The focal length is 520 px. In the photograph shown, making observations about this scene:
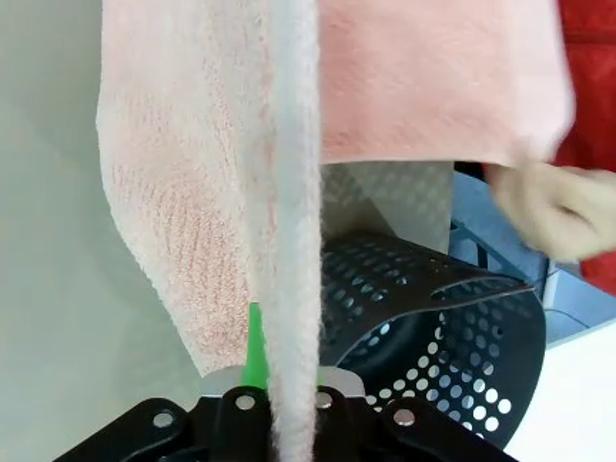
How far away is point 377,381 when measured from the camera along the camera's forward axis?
61.5cm

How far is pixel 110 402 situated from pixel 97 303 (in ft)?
0.42

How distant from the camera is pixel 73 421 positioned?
522 mm

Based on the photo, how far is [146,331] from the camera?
0.52 meters

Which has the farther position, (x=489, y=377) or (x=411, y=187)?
(x=411, y=187)

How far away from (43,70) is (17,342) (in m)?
0.28

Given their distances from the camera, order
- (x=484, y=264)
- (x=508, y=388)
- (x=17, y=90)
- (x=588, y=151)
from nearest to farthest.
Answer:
(x=17, y=90) → (x=588, y=151) → (x=508, y=388) → (x=484, y=264)

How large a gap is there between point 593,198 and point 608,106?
4.41 inches

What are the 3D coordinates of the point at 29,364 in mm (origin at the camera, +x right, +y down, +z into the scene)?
(-295, 147, 486)

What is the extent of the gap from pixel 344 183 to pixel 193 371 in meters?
0.27

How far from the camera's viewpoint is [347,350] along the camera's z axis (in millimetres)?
363

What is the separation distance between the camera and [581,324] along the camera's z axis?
2009mm

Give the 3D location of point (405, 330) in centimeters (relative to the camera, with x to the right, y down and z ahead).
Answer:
(12.2, 12.3, 62.8)

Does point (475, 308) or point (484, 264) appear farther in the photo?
point (484, 264)

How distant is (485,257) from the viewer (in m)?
1.58

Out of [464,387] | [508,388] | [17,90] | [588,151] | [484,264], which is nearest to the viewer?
[17,90]

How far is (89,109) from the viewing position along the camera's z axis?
0.44 m

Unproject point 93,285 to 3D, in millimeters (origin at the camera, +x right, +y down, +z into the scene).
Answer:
(-214, 57, 487)

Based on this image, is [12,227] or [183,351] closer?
[12,227]

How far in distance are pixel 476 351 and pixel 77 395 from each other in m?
0.44

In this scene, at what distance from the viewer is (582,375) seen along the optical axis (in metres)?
0.83

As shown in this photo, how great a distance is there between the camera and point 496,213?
1.81m

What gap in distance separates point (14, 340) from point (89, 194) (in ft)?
0.59
